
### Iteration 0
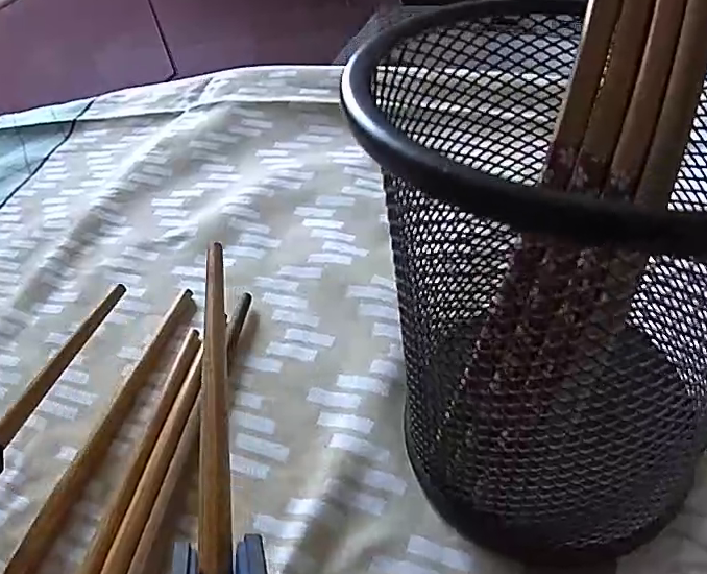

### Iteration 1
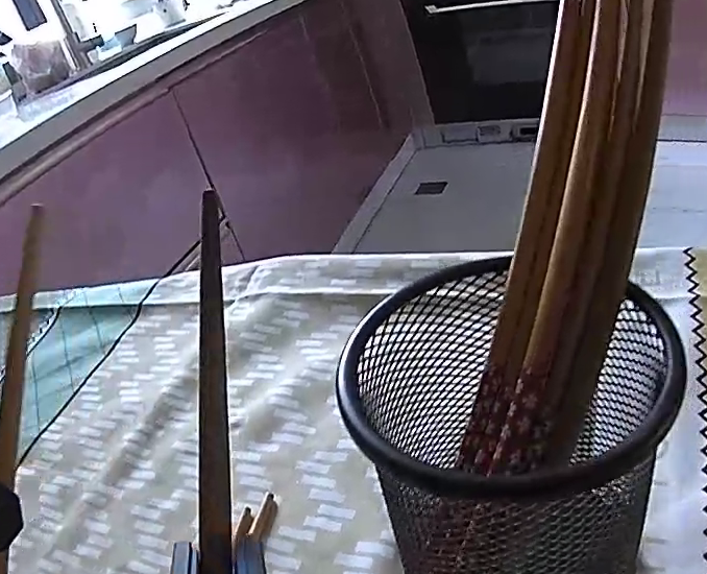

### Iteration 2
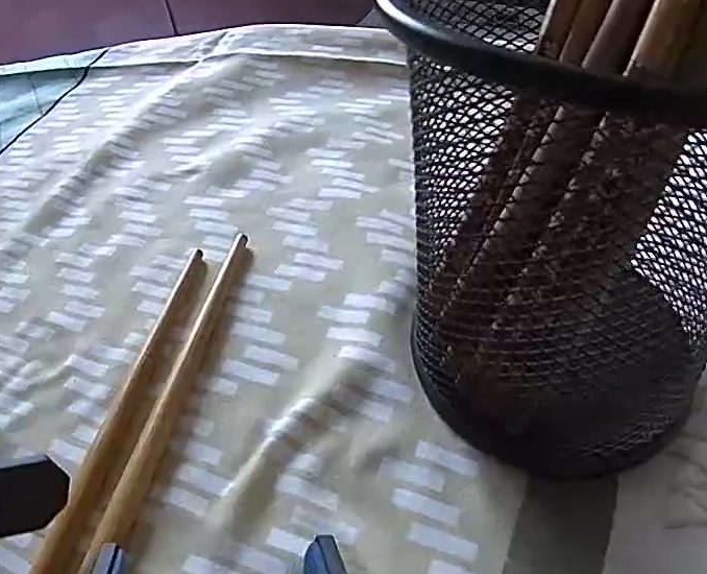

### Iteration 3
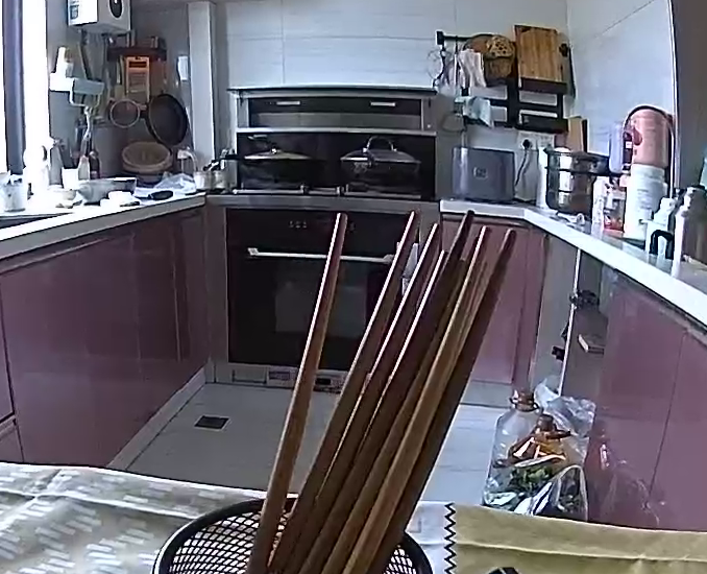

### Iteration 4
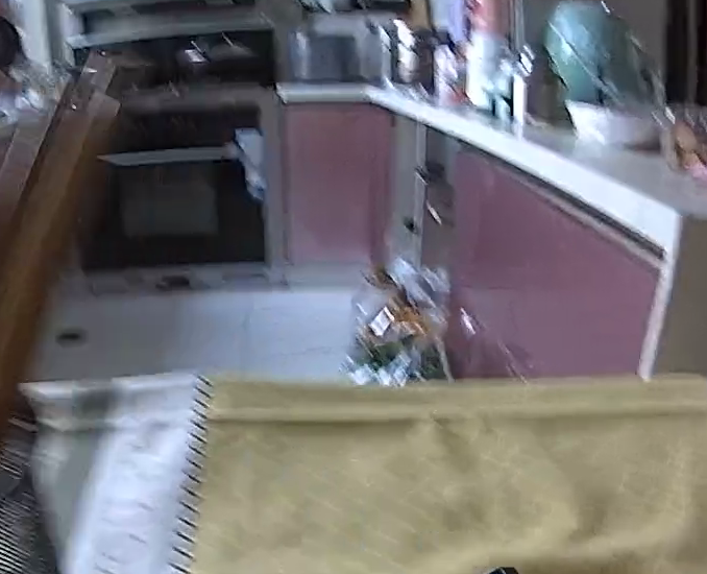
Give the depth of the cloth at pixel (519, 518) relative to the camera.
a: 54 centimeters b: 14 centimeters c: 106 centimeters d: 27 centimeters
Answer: d
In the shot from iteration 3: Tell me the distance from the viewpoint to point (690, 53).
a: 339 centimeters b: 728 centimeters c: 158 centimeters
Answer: c
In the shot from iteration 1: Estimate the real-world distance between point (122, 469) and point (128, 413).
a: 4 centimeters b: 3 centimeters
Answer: a
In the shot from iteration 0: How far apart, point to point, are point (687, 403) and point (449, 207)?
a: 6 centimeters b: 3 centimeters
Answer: a
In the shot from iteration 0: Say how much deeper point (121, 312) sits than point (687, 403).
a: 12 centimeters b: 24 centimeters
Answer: a
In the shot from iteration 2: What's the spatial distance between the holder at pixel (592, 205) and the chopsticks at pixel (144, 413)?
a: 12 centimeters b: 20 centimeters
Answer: a
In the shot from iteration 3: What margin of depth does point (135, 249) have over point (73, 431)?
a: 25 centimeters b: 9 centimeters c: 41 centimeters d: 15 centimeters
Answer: c
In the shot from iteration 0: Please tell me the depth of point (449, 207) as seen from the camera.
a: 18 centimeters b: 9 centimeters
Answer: b
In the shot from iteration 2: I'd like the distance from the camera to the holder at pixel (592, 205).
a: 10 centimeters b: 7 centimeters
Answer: a
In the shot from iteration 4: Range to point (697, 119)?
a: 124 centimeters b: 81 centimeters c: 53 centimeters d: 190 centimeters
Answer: b
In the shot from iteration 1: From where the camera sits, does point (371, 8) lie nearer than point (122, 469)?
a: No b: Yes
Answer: a
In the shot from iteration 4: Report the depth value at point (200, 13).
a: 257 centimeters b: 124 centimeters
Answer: a
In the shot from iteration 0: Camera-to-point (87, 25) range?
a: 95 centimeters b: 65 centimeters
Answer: a
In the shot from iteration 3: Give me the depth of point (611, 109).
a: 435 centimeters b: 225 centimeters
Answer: b
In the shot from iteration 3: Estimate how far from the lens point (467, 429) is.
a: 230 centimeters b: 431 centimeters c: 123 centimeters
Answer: a
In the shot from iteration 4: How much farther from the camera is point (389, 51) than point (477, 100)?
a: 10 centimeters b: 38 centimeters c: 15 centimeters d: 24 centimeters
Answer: b
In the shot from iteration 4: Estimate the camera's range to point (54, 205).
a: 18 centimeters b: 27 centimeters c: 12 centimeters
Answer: a
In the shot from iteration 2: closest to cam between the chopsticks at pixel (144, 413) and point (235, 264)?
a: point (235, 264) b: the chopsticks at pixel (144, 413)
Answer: b
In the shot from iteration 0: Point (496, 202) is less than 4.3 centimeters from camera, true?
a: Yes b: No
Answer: b
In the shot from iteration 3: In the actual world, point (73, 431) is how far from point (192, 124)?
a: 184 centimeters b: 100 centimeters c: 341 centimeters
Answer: a
